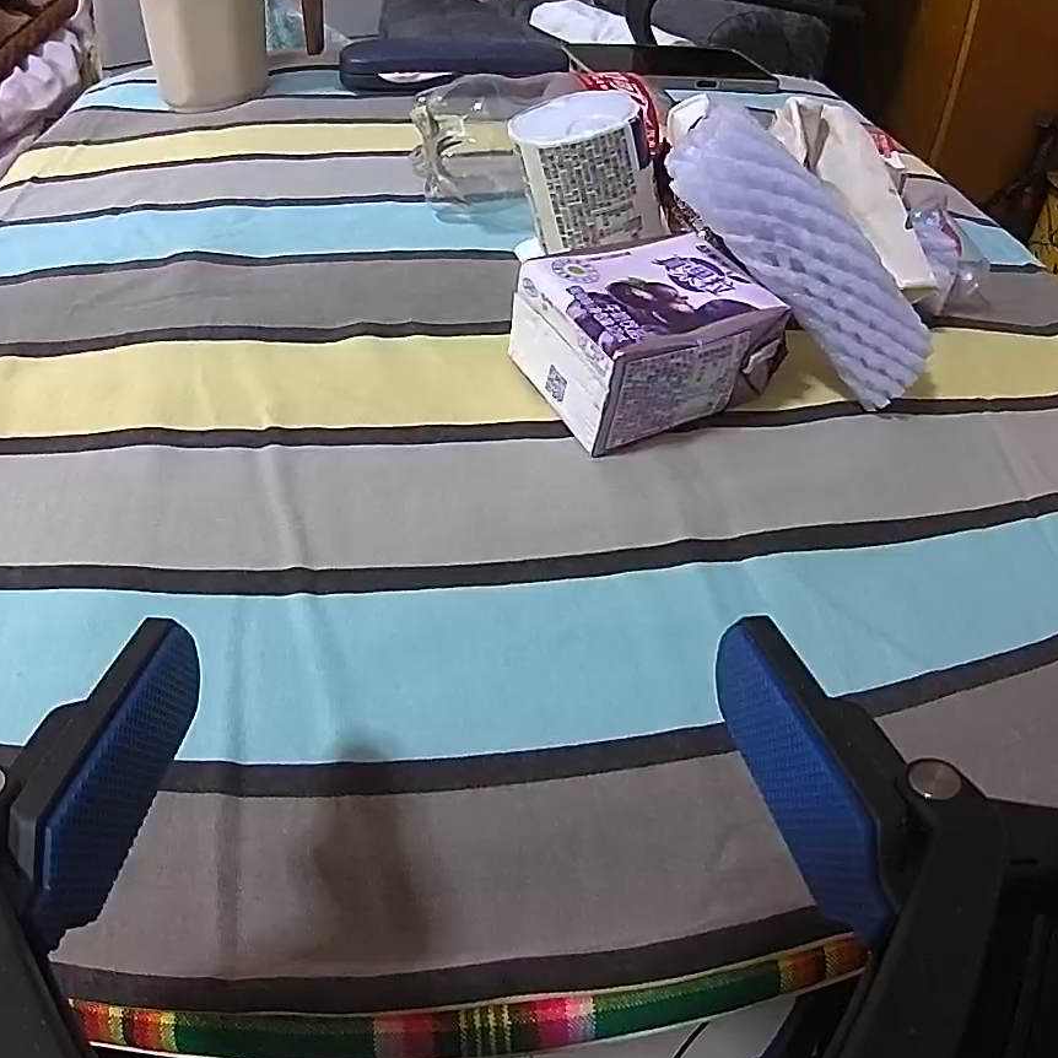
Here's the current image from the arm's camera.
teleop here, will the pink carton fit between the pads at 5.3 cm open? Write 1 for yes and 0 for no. 0
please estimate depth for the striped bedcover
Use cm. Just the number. 23.3
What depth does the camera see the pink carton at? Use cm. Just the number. 19.5
